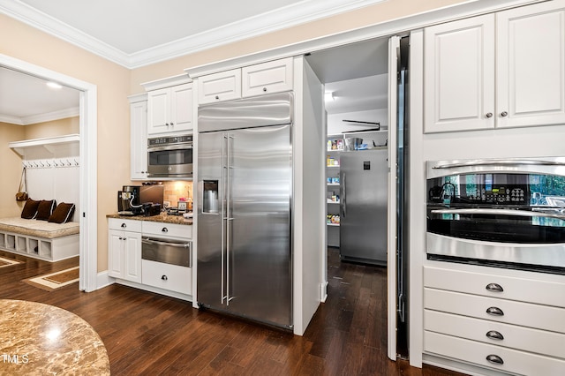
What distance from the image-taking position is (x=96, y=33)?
292cm

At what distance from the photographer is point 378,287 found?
324 cm

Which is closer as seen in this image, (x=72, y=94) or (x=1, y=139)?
(x=72, y=94)

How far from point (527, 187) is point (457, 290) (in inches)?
31.2

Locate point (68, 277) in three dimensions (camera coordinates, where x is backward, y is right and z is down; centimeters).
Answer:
(-350, -299, 125)

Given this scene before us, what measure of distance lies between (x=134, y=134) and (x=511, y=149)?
13.2 feet

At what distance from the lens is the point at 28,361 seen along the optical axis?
0.61 m

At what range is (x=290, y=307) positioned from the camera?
218 cm

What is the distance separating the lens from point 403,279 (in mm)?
2010

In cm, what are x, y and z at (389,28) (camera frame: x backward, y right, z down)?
(-183, 78, -116)

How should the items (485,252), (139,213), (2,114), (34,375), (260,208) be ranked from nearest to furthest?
(34,375)
(485,252)
(260,208)
(139,213)
(2,114)

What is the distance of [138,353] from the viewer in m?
1.96

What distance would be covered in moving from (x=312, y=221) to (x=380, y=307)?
1215 mm

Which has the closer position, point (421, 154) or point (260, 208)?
point (421, 154)

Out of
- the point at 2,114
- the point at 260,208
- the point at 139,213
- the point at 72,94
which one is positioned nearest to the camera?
the point at 260,208

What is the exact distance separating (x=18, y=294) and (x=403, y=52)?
4864mm

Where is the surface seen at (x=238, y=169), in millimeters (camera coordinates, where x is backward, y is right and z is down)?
(-2355, -410, -170)

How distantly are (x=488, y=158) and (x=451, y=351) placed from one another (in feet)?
4.39

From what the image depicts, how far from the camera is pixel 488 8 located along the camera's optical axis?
162cm

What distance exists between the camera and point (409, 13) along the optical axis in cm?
218

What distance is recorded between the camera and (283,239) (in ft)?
7.20

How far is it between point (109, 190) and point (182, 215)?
3.53 feet
